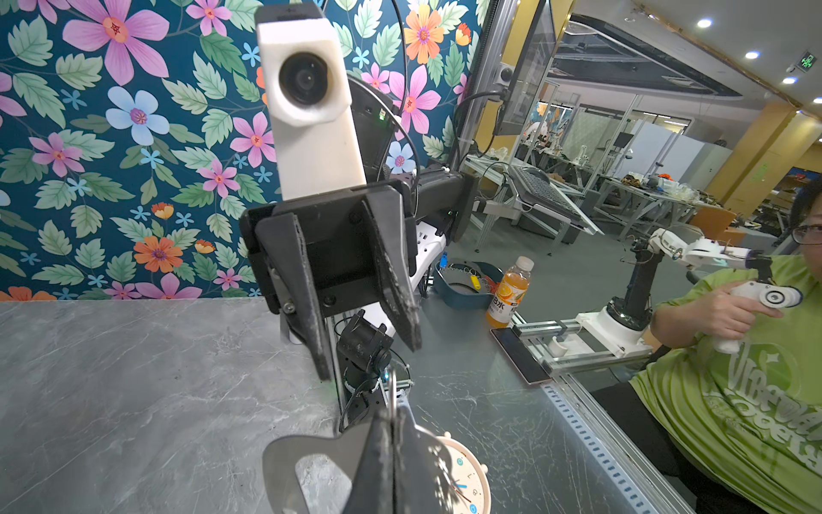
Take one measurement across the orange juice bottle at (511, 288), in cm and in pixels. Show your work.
Actual size ≈ 20.7 cm
Edges: (492, 327), (527, 257)
Apparent size = √((527 − 492)² + (327 − 257)²) = 78 px
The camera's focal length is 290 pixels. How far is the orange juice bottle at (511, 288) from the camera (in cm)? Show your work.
Depth = focal length × actual size ÷ apparent size = 290 × 20.7 ÷ 78 = 77.0 cm
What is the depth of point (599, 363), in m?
0.787
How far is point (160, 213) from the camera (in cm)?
59.5
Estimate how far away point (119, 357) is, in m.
0.497
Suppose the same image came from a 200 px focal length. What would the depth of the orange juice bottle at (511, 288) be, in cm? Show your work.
Depth = focal length × actual size ÷ apparent size = 200 × 20.7 ÷ 78 = 53.1 cm
